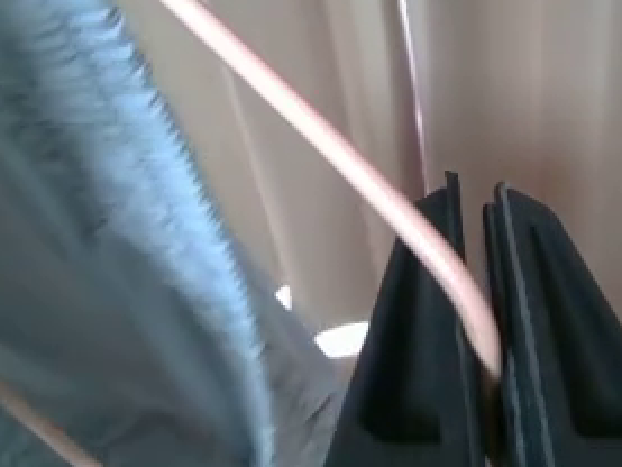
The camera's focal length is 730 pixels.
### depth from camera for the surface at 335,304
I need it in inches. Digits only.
41.6

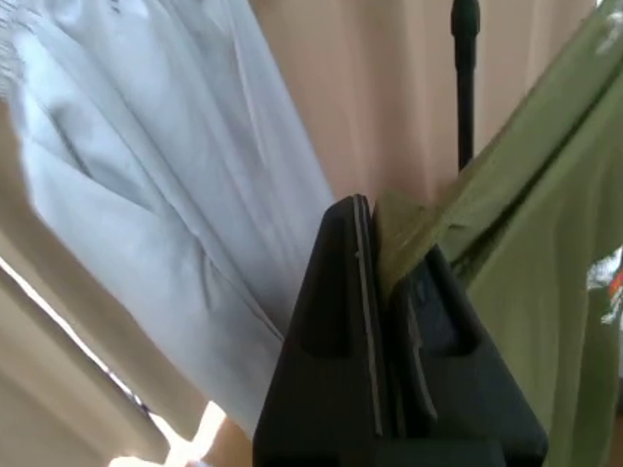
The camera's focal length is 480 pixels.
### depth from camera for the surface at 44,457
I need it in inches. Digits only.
33.1

